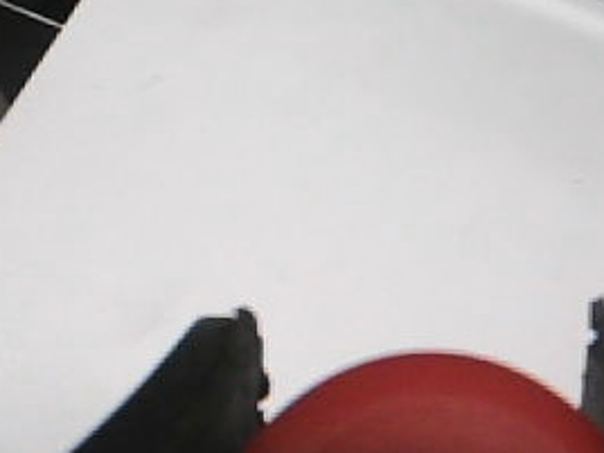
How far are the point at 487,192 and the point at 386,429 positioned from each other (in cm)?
23.0

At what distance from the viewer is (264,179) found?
1.056ft

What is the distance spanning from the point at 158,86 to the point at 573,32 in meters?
0.13

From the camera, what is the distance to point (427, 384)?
3.88 inches

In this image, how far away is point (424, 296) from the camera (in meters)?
0.31

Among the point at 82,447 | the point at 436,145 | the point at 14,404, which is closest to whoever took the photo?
the point at 82,447

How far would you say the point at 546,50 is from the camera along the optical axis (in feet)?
1.10

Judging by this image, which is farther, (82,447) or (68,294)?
(68,294)

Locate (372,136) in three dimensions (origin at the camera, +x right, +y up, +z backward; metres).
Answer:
(0.021, 0.027, -0.326)

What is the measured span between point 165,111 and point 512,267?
110 millimetres

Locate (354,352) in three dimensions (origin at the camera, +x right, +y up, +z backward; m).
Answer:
(0.015, -0.034, -0.305)

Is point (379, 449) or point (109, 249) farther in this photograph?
point (109, 249)

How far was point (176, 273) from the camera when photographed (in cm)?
31.3

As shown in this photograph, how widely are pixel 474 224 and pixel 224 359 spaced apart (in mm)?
223

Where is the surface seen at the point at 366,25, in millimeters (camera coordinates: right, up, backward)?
(20, 62, -338)

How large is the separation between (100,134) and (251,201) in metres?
0.05

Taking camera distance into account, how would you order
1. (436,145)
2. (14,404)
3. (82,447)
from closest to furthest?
1. (82,447)
2. (14,404)
3. (436,145)

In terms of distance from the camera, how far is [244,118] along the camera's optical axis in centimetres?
32.8

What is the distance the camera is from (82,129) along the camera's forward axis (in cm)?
32.9

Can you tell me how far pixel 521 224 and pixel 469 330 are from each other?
35mm

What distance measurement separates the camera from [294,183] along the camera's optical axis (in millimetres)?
321

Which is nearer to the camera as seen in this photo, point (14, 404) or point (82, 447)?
point (82, 447)

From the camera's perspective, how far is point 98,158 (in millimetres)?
325
